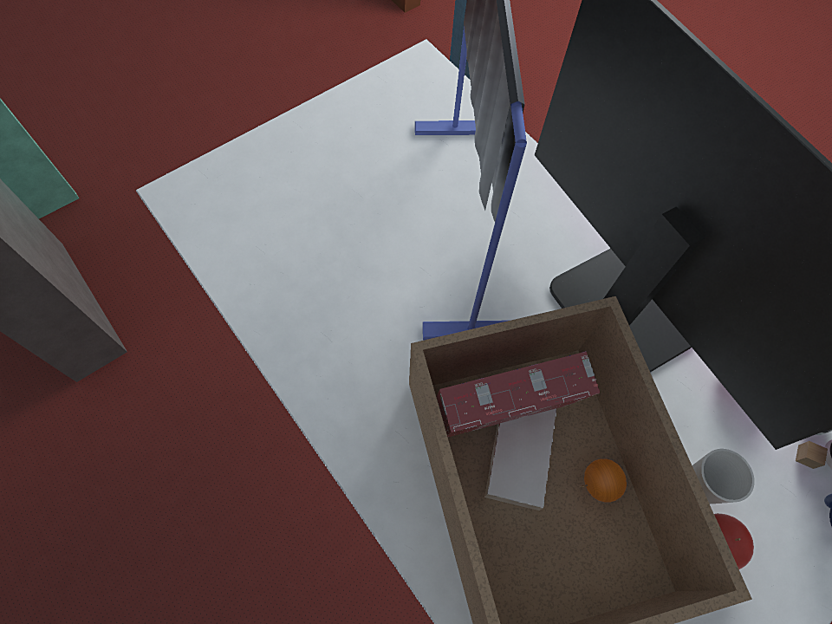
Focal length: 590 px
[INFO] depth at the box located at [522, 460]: 87.4 cm
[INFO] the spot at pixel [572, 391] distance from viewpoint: 76.0 cm
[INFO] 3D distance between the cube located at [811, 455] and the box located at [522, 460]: 44.1 cm
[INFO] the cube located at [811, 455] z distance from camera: 89.5 cm
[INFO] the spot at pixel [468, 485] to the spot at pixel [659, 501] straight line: 26.7 cm
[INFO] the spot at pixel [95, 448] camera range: 164.9 cm
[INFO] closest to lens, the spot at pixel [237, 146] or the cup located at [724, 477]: the cup located at [724, 477]
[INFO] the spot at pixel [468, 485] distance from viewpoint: 88.7 cm
